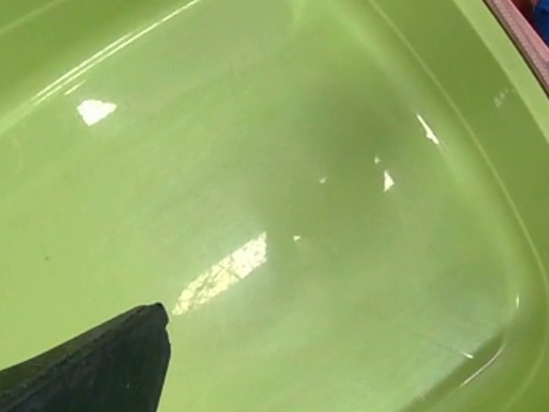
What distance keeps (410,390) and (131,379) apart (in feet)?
0.711

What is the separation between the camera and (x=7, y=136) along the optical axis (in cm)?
33.4

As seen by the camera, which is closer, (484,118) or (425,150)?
(484,118)

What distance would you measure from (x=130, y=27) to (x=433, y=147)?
0.474 ft

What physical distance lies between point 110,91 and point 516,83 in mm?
182

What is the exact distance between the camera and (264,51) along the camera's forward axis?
1.047 ft

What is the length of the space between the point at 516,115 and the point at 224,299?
15.9 centimetres

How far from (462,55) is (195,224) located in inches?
5.66

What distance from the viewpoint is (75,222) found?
334 millimetres

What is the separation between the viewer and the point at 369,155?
31.7 cm

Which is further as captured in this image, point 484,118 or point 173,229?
point 173,229

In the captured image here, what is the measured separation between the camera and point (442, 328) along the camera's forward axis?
1.041 feet

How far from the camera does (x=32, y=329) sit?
1.111 feet

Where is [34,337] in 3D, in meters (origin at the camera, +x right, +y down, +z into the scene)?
(-0.109, 0.062, 0.339)

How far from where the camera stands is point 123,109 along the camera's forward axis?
1.074ft

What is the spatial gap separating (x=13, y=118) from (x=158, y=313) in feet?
0.692

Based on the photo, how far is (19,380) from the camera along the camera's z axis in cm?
10.6

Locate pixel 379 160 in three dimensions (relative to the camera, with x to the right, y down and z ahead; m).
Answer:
(0.049, -0.021, 0.317)

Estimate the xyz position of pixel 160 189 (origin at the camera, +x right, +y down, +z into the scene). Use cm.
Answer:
(-5.0, -0.7, 32.9)

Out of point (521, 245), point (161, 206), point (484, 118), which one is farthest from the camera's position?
point (161, 206)

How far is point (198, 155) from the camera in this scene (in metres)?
0.326

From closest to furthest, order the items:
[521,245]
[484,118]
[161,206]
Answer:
[484,118], [521,245], [161,206]
